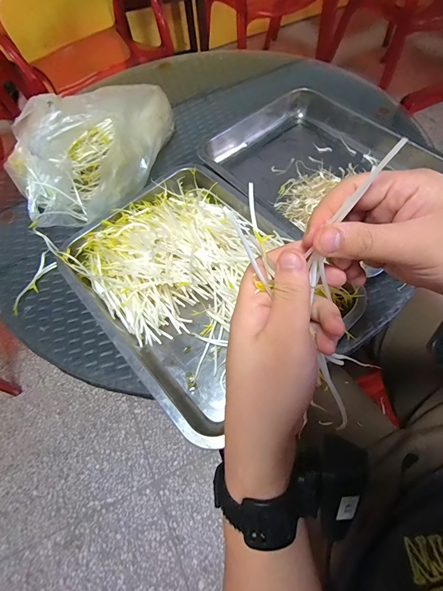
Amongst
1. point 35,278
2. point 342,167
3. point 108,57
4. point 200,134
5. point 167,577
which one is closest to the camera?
point 35,278

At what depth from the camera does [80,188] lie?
52.3cm

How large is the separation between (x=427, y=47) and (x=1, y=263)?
2.316 metres

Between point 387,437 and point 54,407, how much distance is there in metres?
1.014

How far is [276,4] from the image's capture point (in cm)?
148.5

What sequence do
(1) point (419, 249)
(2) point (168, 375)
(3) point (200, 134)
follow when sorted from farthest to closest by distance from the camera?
1. (3) point (200, 134)
2. (2) point (168, 375)
3. (1) point (419, 249)

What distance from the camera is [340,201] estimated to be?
0.196 metres

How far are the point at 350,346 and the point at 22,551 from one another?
3.471 feet

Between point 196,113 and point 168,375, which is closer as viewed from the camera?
point 168,375

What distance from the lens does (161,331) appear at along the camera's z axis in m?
0.395

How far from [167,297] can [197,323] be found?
0.169ft

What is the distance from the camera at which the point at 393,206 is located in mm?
191

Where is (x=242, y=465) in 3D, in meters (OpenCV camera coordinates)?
(0.013, 0.103, 0.188)

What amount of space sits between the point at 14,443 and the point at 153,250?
3.221 ft

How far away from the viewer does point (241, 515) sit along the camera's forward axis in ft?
0.637

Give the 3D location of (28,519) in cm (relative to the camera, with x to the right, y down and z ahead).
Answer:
(-54.8, 63.6, 88.5)

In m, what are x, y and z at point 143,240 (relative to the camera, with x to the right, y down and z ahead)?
(-0.099, -0.070, 0.397)

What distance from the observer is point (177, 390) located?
0.355m

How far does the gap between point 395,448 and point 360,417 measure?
57 mm

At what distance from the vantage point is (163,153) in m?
0.586

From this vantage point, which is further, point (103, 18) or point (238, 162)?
point (103, 18)

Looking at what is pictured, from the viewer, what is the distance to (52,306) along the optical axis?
0.442 metres
